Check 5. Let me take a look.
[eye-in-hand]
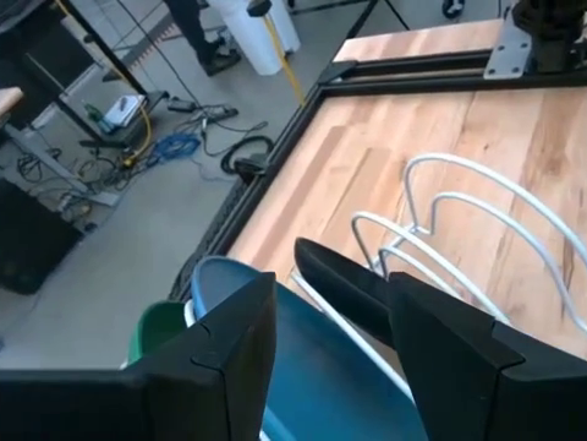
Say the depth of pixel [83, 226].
266.8 cm.
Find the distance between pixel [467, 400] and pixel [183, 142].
287.1 cm.
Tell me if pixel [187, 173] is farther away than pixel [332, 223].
Yes.
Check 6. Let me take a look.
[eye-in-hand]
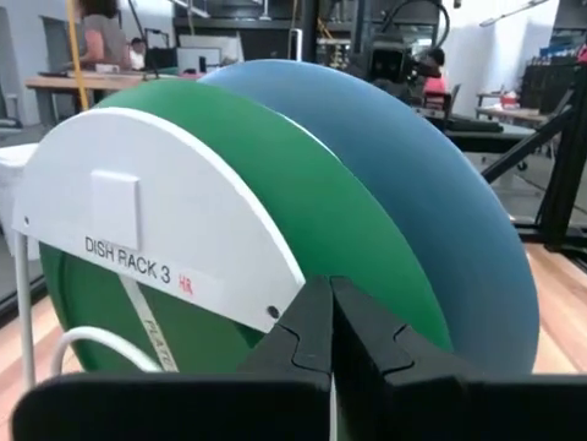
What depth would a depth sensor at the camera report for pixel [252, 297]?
11.8 cm.
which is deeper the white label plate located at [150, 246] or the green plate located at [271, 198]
The white label plate.
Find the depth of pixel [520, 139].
116.9 cm.
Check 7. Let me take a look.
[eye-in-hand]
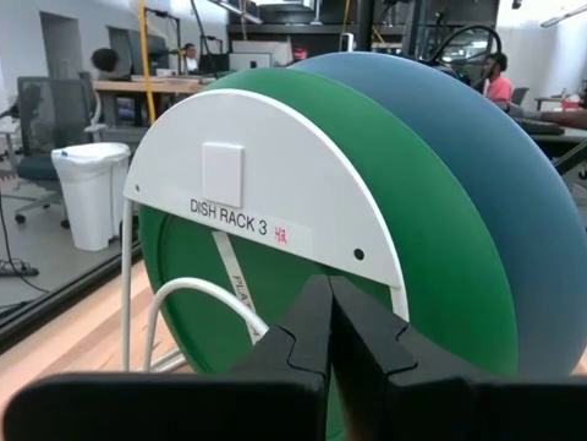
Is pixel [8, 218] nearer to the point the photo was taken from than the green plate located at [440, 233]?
No.
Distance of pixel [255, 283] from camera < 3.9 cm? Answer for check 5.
No.
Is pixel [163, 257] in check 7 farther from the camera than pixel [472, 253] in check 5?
No.
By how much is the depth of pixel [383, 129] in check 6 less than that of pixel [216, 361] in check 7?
11.7 cm.
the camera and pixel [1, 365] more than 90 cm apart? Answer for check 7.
No.
